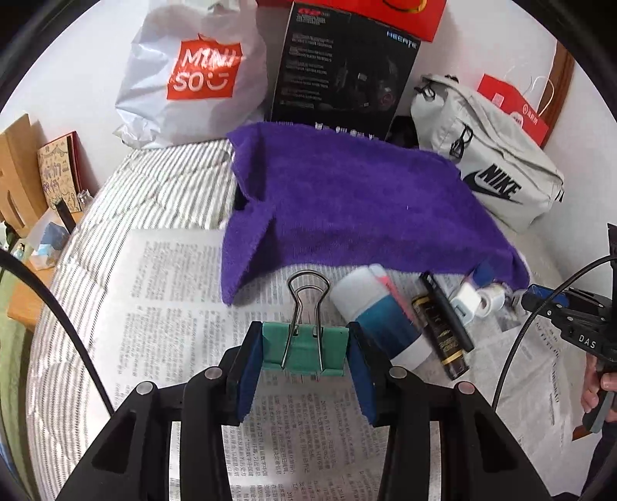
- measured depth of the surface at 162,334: 13.1 cm
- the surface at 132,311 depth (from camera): 13.3 cm
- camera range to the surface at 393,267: 19.8 cm
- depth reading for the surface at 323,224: 16.7 cm
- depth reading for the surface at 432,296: 17.0 cm
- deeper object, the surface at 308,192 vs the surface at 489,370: The surface at 308,192
